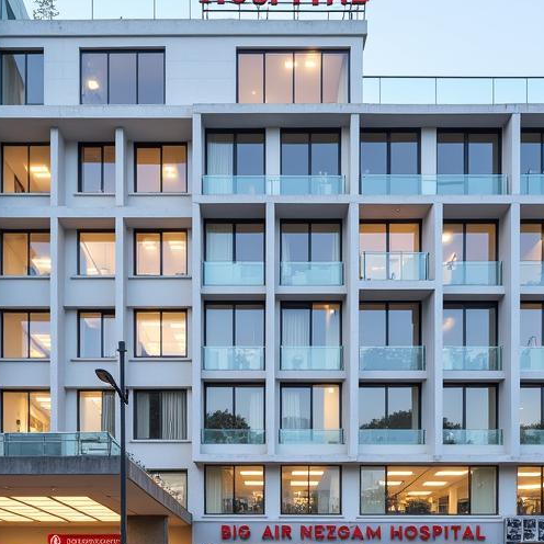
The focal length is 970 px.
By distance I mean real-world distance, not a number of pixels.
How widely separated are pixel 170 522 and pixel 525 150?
797 inches

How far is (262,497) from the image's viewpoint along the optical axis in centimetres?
3733

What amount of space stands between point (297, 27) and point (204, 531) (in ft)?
66.5

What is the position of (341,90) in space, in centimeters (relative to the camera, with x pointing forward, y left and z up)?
(3946, -278, 726)

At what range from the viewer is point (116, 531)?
3770 centimetres

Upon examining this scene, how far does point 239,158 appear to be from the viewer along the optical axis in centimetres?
3877

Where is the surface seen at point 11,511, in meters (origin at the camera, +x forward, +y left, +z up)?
(32.51, 8.88, -8.17)

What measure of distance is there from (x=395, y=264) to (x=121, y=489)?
58.0ft

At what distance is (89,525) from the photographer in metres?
37.6

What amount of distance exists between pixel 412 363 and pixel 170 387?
375 inches

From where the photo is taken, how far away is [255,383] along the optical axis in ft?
124

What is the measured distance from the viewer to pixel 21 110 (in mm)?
37075

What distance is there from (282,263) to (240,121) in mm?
5821

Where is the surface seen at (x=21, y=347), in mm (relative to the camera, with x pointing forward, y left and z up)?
(38292, 9989, -2991)

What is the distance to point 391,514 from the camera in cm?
3716

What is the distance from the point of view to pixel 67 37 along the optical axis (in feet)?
129

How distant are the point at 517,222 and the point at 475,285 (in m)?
2.86

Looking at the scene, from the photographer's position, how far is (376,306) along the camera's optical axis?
3880 cm
